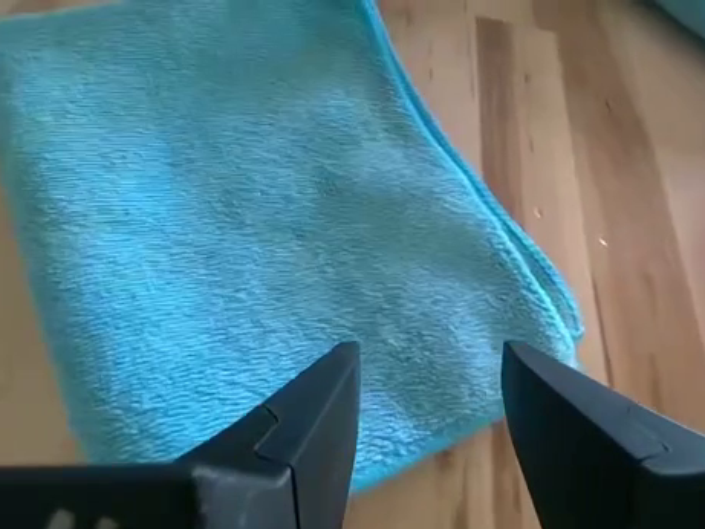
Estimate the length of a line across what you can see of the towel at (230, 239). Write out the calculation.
Physical size ≈ 15.7 cm
Edges: (35, 299), (467, 168)
Apparent size = √((467 − 35)² + (299 − 168)²) = 451 px
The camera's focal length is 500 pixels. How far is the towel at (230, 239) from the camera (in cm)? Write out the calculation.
Depth = focal length × physical size ÷ apparent size = 500 × 15.7 ÷ 451 = 17.4 cm
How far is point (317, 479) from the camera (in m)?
0.07
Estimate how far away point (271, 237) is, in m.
0.18
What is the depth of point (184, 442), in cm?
14.2
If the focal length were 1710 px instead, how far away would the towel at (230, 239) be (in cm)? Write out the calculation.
Depth = focal length × physical size ÷ apparent size = 1710 × 15.7 ÷ 451 = 59.5 cm
